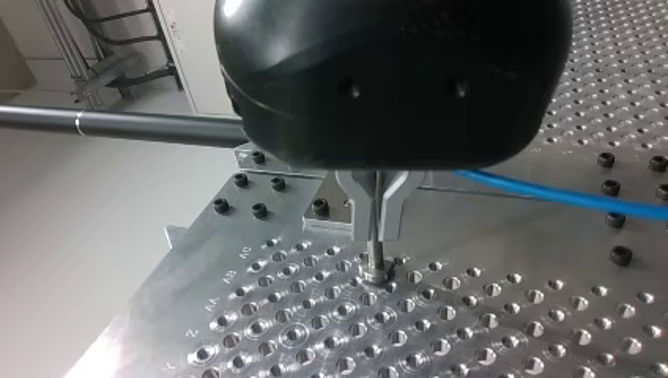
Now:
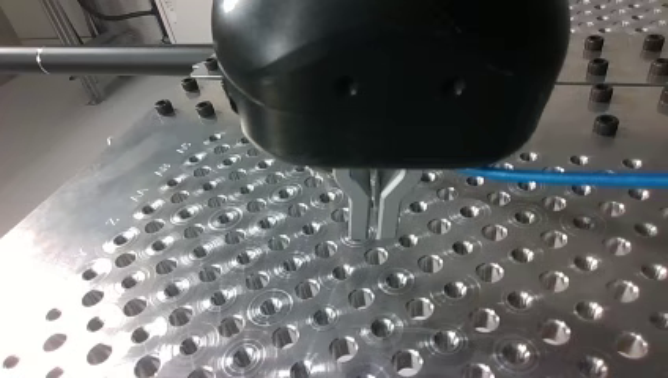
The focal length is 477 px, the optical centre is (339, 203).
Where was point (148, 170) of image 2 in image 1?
[217, 277]
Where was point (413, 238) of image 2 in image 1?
[463, 367]
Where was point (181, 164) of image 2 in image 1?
[246, 271]
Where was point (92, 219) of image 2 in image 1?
[173, 329]
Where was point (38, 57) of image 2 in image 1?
[77, 121]
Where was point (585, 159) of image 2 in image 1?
[604, 291]
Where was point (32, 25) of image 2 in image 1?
[36, 45]
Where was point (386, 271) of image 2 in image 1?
out of view
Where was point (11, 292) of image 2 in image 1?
out of view
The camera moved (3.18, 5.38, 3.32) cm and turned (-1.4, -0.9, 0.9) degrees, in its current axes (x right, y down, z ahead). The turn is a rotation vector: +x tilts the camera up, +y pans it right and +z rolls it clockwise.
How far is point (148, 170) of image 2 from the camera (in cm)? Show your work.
Match in image 1: (217, 277)
Lens distortion: small
Without the rotation = (217, 277) rotated by (1.4, 0.9, -0.9) degrees = (226, 267)
Disparity in y = 267 - 170 = 97 px
Pixels from centre = 267 - 203 = 64 px
Depth = (focal length * move down - pixels from centre * move ahead) / disparity = (477 * 5.38 - 64 * 3.32) / 97 = (2566.26 - 212.48) / 97 = 2353.78 / 97 = 24.3 cm
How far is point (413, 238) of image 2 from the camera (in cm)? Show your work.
Match in image 1: (463, 367)
Lens distortion: small
Without the rotation = (463, 367) rotated by (1.4, 0.9, -0.9) degrees = (472, 353)
Disparity in y = 353 - 238 = 115 px
Pixels from centre = 353 - 203 = 150 px
Depth = (focal length * move down - pixels from centre * move ahead) / disparity = (477 * 5.38 - 150 * 3.32) / 115 = (2566.26 - 498) / 115 = 2068.26 / 115 = 18.0 cm
